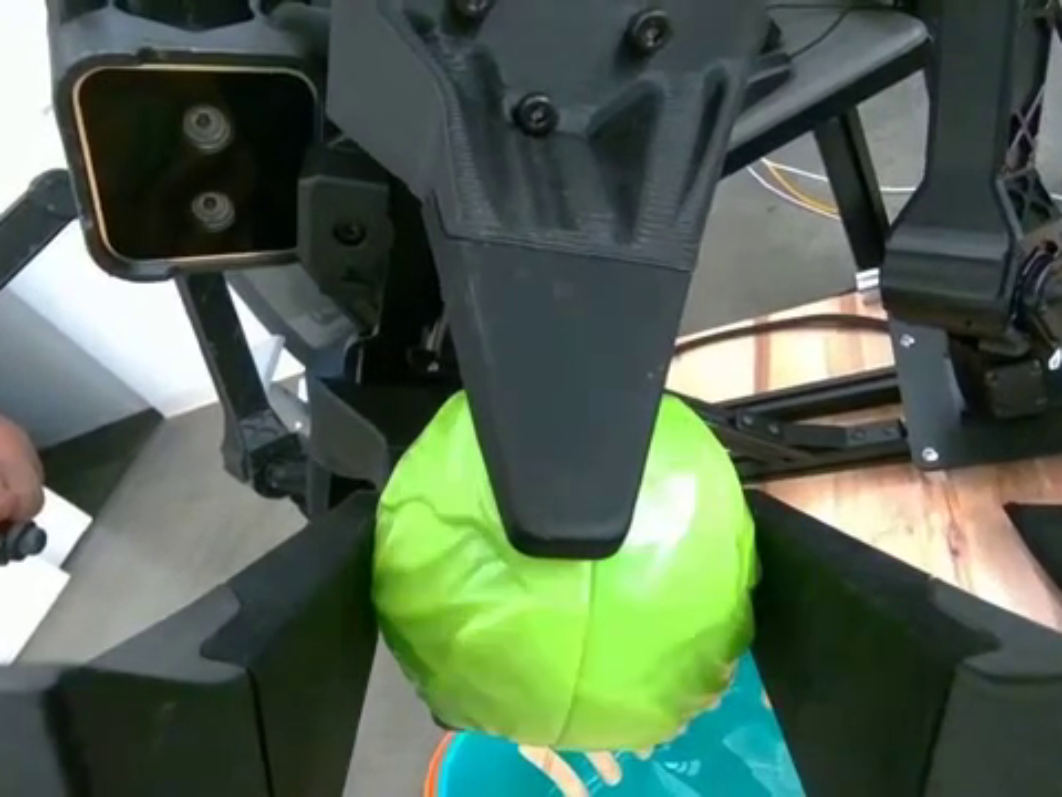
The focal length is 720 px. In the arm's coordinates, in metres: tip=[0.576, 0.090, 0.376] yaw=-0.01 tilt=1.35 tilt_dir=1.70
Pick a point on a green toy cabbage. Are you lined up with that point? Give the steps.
Green toy cabbage: pixel (563, 654)
Going straight down, the gripper lands at: (563, 521)
Offset right in the picture: about 0.001 m
Offset up in the picture: about -0.028 m
Picture right, in the arm's axes = (cos(yaw), sin(yaw)) = (cos(-0.01), sin(-0.01)) = (1.000, -0.010)
Picture up, in the arm's axes = (-sin(yaw), cos(yaw)) = (0.010, 1.000)
Move = offset right * picture right + offset up * picture up = 0.001 * (1.000, -0.010) + (-0.028) * (0.010, 1.000) = (0.001, -0.028) m
New position = tip + move = (0.576, 0.090) + (0.001, -0.028) = (0.577, 0.062) m
Distance to move = sqrt(0.001^2 + (-0.028)^2) = 0.028 m
Lined up (within 0.02 m)? 0.028 >= 0.02, so no
